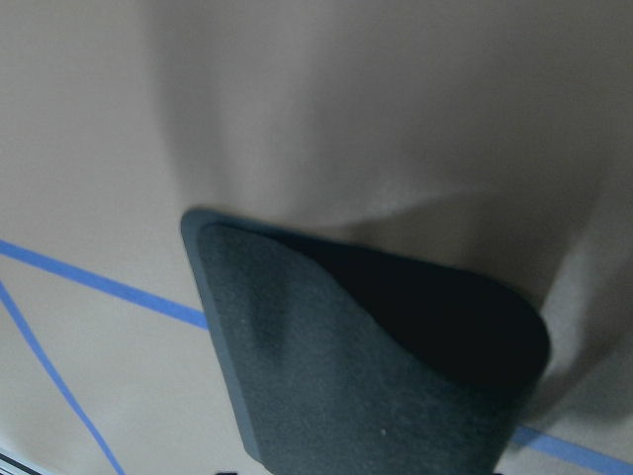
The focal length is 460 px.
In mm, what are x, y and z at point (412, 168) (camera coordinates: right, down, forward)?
(19, -14, 92)

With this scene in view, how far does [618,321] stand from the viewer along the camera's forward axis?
0.097 m

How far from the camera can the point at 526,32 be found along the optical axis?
69 mm

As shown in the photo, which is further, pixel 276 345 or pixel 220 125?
pixel 276 345

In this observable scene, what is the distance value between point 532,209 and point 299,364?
0.281 ft

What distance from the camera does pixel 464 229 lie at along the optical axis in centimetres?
9.7

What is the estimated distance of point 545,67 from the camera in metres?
0.072

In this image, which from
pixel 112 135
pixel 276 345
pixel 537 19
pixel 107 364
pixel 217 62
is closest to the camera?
pixel 537 19

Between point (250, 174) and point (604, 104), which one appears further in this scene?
point (250, 174)

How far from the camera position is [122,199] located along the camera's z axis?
5.30 inches

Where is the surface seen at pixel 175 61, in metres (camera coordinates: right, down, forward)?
(-0.030, -0.037, 0.097)

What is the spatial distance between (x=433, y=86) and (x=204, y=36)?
0.151 ft

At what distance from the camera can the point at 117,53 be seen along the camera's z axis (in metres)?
0.101

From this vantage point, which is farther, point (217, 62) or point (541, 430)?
point (541, 430)

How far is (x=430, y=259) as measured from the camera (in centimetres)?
10.6

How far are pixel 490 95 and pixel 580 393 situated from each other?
83 mm

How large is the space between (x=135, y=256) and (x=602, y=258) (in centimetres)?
13.3

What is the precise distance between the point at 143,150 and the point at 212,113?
2.7 cm

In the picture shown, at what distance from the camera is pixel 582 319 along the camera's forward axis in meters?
0.100

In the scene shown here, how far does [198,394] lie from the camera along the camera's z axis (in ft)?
0.682

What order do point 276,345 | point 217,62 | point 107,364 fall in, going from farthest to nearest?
point 107,364 → point 276,345 → point 217,62

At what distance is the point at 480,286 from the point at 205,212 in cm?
7.3

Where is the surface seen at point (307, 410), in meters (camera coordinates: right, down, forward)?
(-0.003, 0.061, 0.159)
